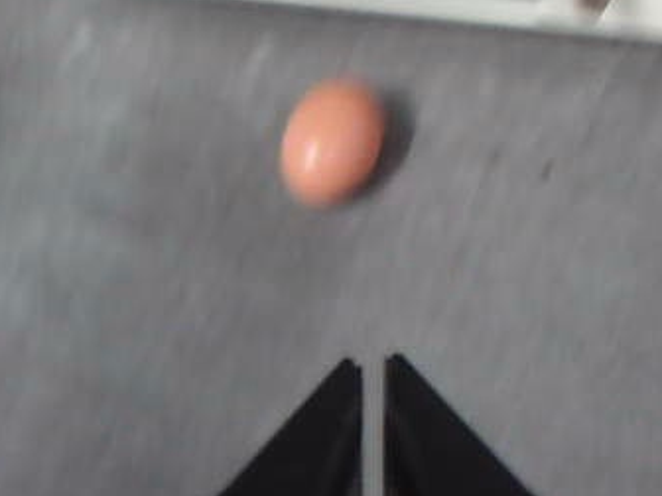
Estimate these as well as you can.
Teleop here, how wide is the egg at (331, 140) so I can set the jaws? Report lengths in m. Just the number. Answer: 0.04
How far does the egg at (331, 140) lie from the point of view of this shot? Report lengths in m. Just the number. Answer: 0.38
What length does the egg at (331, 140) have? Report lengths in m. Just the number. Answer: 0.06
